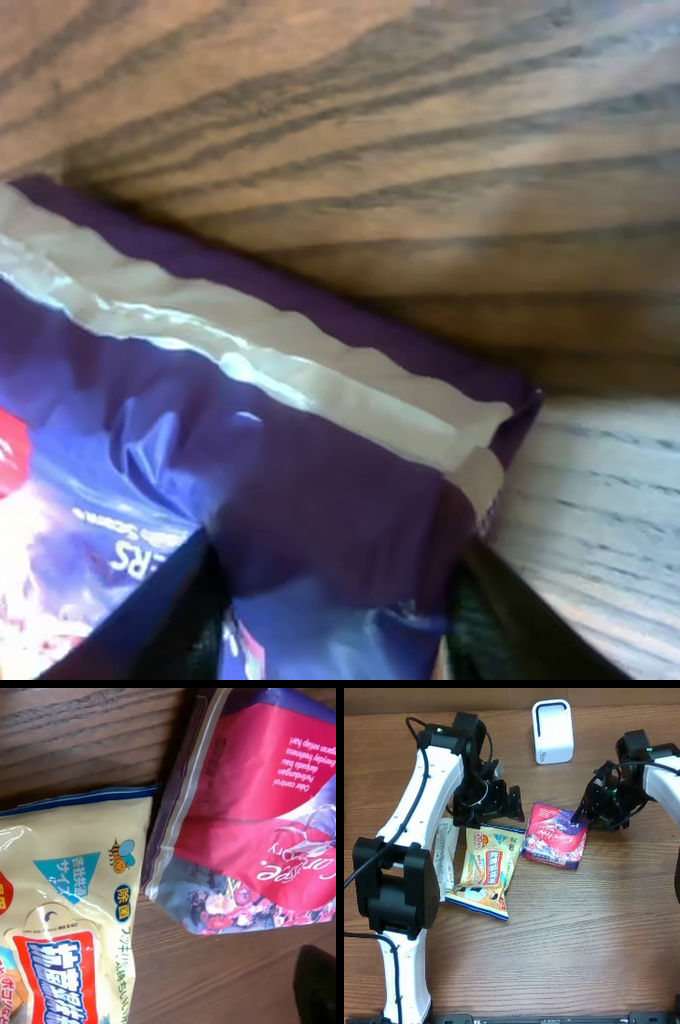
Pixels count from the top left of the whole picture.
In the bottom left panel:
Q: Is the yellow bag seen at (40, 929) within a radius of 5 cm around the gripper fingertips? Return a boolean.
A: false
